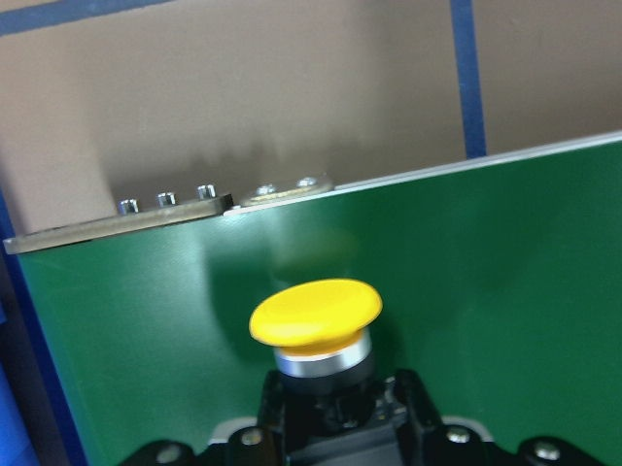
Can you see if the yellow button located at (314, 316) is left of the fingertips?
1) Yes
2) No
1
